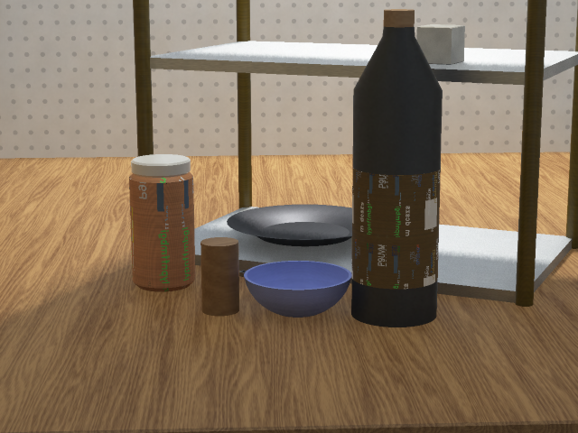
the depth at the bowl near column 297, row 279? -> 1.27 metres
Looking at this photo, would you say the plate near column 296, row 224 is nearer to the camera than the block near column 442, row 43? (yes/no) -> no
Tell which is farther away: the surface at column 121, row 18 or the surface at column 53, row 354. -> the surface at column 121, row 18
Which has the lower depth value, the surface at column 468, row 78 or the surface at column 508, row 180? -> the surface at column 468, row 78
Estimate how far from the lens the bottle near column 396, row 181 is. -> 1.14 metres
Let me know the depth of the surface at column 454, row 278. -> 1.30 metres
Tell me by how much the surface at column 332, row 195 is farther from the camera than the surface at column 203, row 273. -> 0.59 metres
